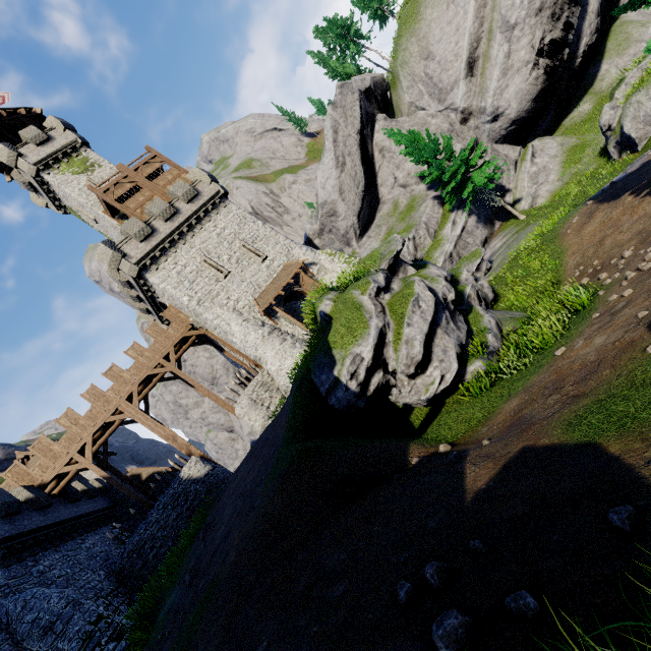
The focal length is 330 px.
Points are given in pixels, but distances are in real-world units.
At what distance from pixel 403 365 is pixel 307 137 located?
6374 centimetres

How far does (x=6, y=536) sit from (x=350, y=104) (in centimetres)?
4073

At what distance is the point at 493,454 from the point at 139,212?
29780 millimetres

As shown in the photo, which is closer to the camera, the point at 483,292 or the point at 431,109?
the point at 483,292

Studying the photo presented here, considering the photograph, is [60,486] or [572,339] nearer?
[572,339]

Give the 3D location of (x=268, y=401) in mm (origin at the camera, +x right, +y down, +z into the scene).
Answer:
(-4422, 5831, 25047)

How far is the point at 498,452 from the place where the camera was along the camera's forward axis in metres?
5.95

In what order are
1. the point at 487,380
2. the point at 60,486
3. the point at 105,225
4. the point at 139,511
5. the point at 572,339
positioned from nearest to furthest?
the point at 572,339
the point at 487,380
the point at 60,486
the point at 139,511
the point at 105,225

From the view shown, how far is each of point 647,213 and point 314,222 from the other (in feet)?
94.9

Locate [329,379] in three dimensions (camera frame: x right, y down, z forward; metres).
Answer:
(0.12, 1.79, 10.72)

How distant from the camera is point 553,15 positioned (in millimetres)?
26078

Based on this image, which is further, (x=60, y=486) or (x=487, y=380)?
(x=60, y=486)

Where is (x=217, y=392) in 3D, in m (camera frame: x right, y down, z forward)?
(-19.04, 11.71, 57.22)

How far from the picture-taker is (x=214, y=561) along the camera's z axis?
9.37 metres

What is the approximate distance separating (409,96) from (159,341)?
33.9 meters

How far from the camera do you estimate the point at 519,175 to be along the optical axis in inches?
1195

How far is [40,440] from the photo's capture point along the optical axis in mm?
21703

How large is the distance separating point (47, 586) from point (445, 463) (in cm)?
1985

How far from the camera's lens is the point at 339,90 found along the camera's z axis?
3250 centimetres

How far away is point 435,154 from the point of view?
26500 millimetres

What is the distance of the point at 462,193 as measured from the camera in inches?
1129

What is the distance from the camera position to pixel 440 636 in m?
2.80

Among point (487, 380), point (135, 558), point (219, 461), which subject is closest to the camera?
point (487, 380)
